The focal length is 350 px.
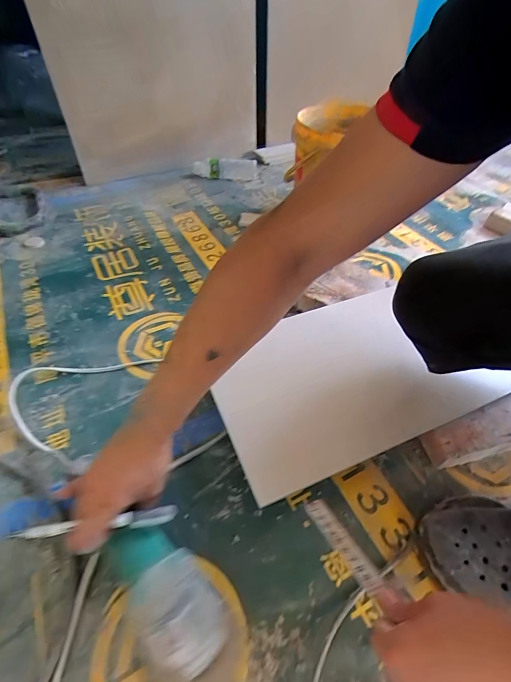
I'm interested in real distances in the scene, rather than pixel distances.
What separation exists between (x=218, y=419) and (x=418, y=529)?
0.32 m

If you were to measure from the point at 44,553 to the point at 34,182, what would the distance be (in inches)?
42.30

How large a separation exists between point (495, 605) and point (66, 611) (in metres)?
0.47

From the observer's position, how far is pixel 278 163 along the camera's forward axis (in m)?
1.24

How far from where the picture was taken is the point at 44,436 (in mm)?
524

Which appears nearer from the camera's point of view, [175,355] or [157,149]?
[175,355]

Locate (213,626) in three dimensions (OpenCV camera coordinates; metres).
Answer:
(-0.041, 0.275, 0.335)

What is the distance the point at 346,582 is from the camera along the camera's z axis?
0.41 metres

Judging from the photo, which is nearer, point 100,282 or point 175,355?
point 175,355

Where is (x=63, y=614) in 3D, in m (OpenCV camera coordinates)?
(-0.211, 0.300, 0.383)

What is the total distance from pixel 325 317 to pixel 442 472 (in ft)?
1.00

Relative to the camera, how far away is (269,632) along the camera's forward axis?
1.243 ft

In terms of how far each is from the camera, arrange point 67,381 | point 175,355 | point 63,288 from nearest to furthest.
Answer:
1. point 175,355
2. point 67,381
3. point 63,288

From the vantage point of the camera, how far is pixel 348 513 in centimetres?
46.3

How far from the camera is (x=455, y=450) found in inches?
18.78

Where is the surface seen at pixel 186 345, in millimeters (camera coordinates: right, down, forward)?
(-67, 4, 341)

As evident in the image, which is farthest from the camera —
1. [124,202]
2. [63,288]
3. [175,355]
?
[124,202]

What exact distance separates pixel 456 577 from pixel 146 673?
0.34 m

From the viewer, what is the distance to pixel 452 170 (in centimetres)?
24.8

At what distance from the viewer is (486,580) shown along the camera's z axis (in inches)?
15.08

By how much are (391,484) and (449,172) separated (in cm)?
40.8

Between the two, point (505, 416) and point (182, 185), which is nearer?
point (505, 416)

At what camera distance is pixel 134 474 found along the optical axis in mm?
358
